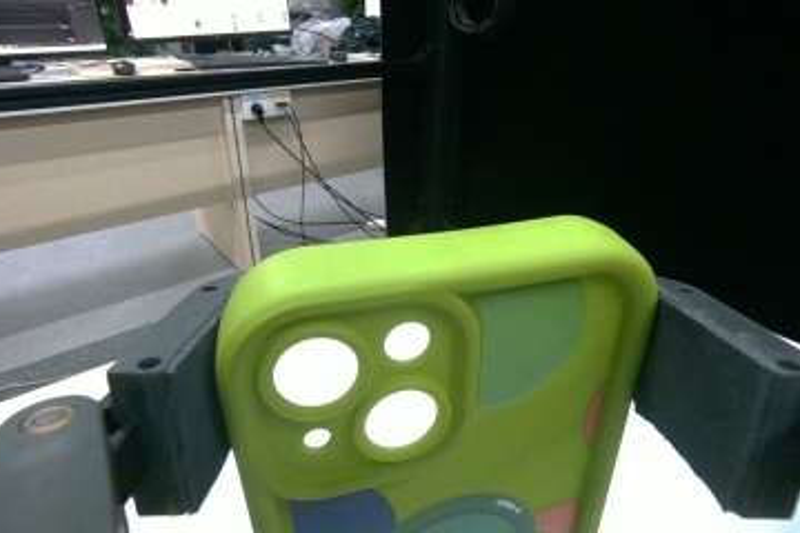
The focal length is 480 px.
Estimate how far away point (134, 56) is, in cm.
162.2
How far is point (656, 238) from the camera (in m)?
1.11
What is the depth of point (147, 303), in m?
1.69
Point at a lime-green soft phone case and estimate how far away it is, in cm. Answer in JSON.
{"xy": [430, 354], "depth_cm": 7.3}
